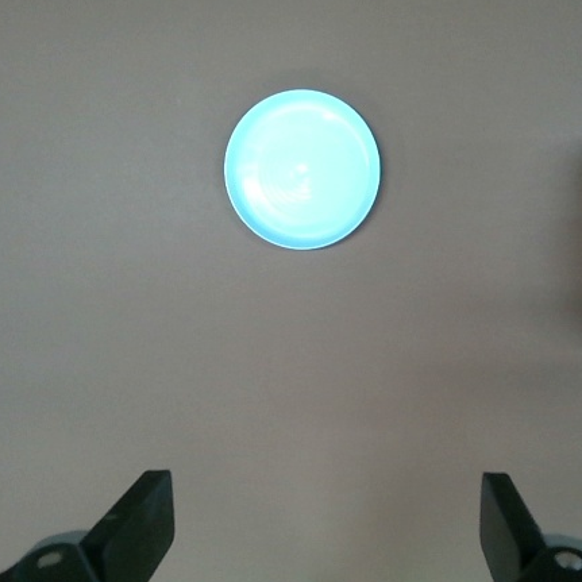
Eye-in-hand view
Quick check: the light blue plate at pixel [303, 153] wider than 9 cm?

Yes.

